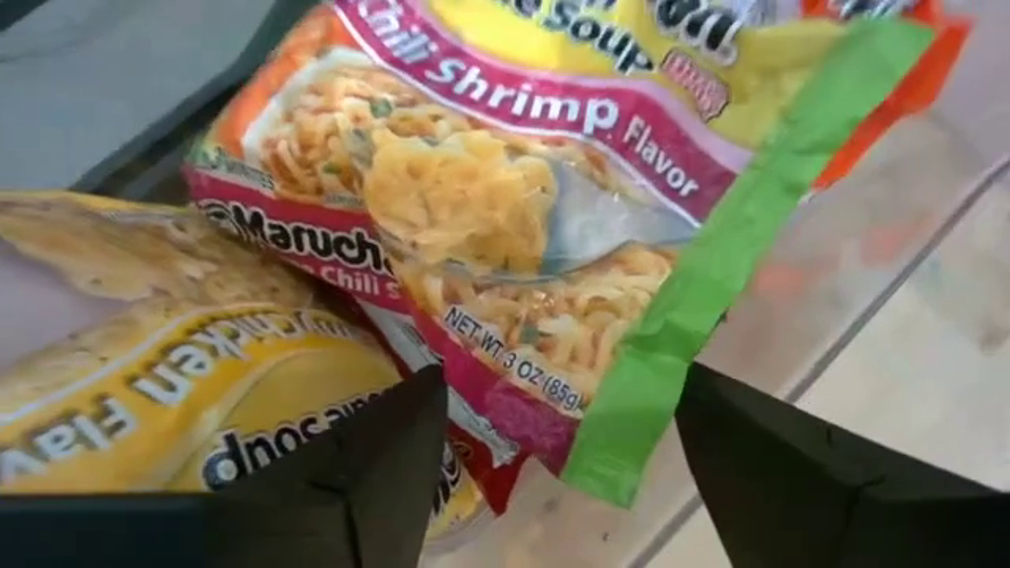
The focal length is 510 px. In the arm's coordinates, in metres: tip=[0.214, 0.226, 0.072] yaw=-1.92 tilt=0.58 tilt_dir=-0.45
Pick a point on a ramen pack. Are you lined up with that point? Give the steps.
Ramen pack: pixel (531, 166)
Spot straight below the gripper: (556, 378)
Error right in the picture ≈ -0.006 m
Error up in the picture ≈ 0.043 m
Picture right, in the arm's axes = (cos(yaw), sin(yaw)) = (cos(-1.92), sin(-1.92)) = (-0.342, -0.940)
Picture up, in the arm's axes = (-sin(yaw), cos(yaw)) = (0.940, -0.342)
Move = error right × picture right + error up × picture up = -0.006 × (-0.342, -0.940) + 0.043 × (0.940, -0.342) = (0.042, -0.009) m
Goal = tip + move = (0.214, 0.226) + (0.042, -0.009) = (0.256, 0.217) m
Length of the move = √(0.042² + (-0.009)²) = 0.043 m
Lined up (within 0.02 m)? 0.043 ≥ 0.02, so no
